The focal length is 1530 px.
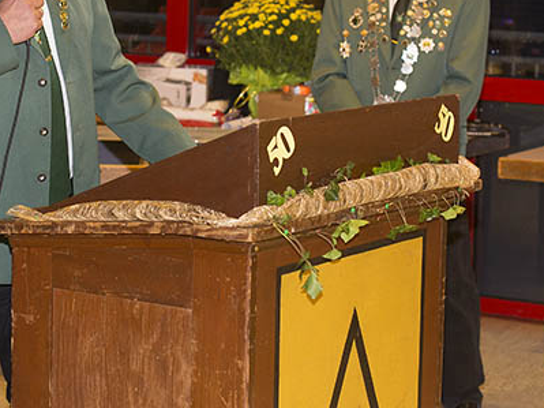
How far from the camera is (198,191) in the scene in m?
2.36

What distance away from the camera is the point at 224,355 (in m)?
2.35

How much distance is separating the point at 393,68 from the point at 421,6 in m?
0.20

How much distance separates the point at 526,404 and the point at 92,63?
2.38m

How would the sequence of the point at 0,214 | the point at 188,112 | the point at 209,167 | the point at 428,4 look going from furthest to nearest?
the point at 188,112 > the point at 428,4 > the point at 0,214 > the point at 209,167

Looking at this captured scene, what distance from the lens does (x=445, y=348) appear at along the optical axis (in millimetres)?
4732

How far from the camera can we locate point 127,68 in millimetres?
3346

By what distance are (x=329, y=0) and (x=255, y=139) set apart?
8.03 ft

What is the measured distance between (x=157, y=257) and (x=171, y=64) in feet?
12.5

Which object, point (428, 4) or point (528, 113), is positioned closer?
point (428, 4)

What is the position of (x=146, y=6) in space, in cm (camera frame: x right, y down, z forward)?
(-58, -92, 711)

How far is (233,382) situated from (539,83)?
13.4 ft

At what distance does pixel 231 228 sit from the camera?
2286 mm

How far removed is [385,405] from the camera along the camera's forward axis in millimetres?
2732

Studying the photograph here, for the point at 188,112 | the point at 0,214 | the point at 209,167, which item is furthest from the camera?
the point at 188,112

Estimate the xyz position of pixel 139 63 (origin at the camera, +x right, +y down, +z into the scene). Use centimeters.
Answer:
(-59, -63, 684)

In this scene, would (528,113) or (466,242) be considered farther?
(528,113)

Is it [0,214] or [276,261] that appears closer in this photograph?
[276,261]

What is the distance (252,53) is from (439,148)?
266 cm

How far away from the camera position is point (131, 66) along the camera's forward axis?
3.35 m

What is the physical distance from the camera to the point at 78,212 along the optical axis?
249 centimetres

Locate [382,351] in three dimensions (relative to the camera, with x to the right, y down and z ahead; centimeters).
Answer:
(19, 26, 271)

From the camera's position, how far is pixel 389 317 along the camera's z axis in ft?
8.92
